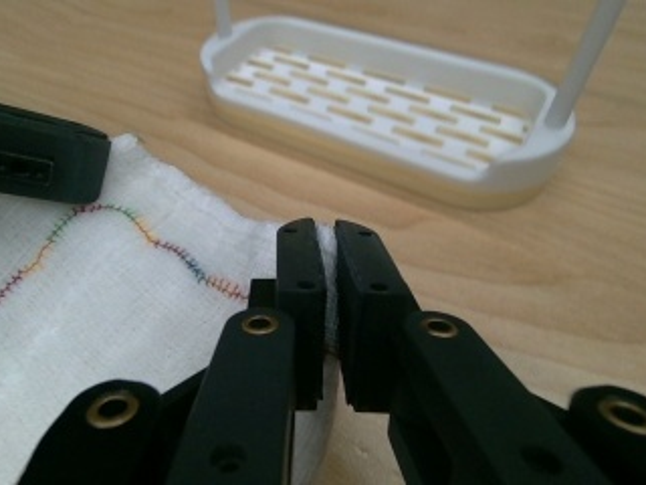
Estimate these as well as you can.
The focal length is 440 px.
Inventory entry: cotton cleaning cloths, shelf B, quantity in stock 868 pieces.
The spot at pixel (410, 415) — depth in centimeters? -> 7.3
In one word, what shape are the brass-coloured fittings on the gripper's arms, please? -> Round
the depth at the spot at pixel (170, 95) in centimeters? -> 22.9
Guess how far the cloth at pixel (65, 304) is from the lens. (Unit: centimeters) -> 11.9
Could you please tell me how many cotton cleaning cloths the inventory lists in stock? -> The inventory lists 868 pieces in stock.
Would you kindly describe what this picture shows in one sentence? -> A black gripper pinches the edge of a white cloth with colourful stitching on a wooden surface, with a white slotted tray behind it and another black object at the left.
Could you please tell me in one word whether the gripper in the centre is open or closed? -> Closed
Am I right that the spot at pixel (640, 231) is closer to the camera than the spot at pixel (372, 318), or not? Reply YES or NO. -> NO
